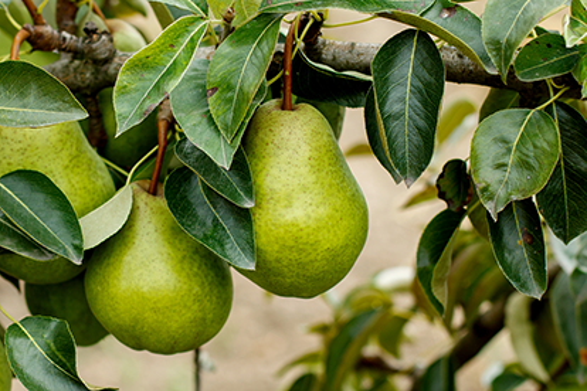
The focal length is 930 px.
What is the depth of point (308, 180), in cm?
48.4
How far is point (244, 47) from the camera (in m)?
0.453
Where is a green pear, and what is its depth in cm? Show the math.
Location: (301, 203)
Opposite edges: (280, 101), (314, 295)
Size in pixels = √((314 - 280)² + (295 - 101)²) = 197 px
True size ≈ 10.3 cm
Depth = focal length · true size / size in pixels = 930 · 10.3 / 197 = 48.6 cm
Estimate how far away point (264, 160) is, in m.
0.487
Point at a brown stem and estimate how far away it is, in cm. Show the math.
Location: (162, 142)
Opposite edges: (153, 194), (168, 99)
Size in pixels = √((168 - 153)² + (194 - 99)²) = 96 px
True size ≈ 5.4 cm
Depth = focal length · true size / size in pixels = 930 · 5.4 / 96 = 52.3 cm
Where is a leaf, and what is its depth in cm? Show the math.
Location: (409, 99)
Opposite edges: (409, 30), (409, 186)
Size in pixels = 186 - 30 = 156 px
True size ≈ 7.8 cm
Depth = focal length · true size / size in pixels = 930 · 7.8 / 156 = 46.5 cm
